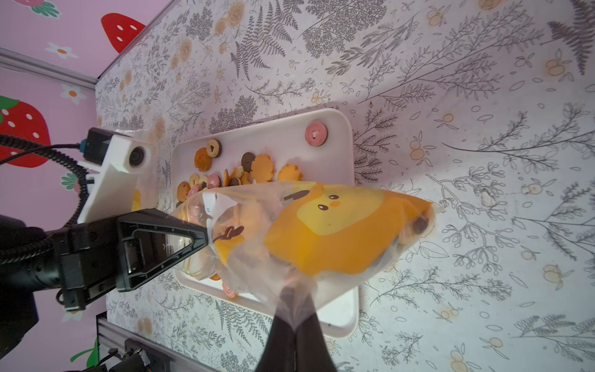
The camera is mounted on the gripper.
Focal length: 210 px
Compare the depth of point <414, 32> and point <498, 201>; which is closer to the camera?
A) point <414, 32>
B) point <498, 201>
B) point <498, 201>
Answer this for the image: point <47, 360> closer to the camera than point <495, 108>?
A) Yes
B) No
B) No
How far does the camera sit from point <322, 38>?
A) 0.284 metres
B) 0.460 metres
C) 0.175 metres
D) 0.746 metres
A) 0.284 metres
